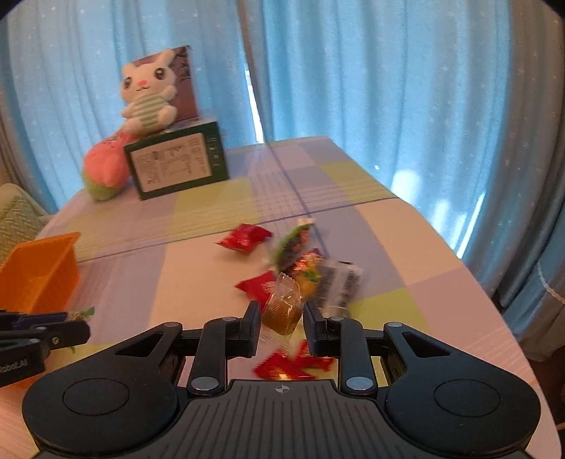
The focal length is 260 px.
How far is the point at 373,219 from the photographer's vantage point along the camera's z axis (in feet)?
1.25

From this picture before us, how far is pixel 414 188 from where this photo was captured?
843 millimetres

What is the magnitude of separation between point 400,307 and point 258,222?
0.24 meters

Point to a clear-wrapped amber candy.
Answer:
(283, 309)

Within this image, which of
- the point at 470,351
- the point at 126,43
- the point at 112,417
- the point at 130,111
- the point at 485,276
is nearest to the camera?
the point at 112,417

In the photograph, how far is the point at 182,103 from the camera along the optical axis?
517mm

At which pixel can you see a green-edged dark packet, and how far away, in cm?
(293, 247), 32.1 cm

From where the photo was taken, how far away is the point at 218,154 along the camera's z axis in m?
0.50

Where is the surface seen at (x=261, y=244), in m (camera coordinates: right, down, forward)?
(-0.028, -0.001, 0.360)

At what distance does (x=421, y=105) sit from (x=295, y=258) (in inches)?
28.04

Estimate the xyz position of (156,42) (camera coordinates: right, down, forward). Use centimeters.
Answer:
(-40.1, -64.5, 58.4)

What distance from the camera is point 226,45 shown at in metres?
0.55

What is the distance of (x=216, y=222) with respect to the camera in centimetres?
41.3

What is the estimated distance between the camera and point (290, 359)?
8.43 inches

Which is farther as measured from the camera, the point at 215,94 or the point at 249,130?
the point at 249,130

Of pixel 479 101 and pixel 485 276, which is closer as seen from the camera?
pixel 479 101

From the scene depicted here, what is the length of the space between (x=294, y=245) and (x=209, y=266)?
11.3 centimetres

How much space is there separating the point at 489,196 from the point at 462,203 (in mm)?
176

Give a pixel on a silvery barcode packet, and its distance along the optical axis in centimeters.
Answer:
[339, 282], 26.5 centimeters

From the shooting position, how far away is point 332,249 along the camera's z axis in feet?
1.11

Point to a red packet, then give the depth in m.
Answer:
[244, 239], 0.326 m
